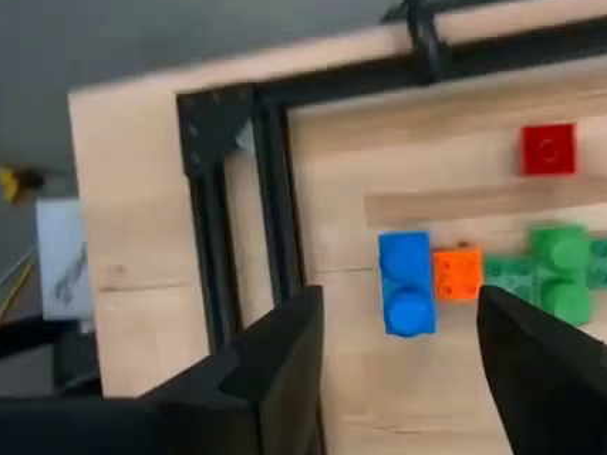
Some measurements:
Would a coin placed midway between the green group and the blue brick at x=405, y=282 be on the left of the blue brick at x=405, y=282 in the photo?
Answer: no
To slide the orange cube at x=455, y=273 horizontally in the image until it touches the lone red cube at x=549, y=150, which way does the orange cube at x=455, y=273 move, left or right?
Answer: right
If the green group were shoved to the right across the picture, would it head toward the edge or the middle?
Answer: the edge
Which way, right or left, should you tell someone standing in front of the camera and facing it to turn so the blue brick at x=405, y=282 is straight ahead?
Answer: left
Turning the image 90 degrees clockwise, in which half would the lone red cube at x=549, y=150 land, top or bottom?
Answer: bottom
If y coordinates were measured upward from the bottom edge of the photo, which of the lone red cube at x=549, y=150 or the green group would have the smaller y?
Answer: the green group
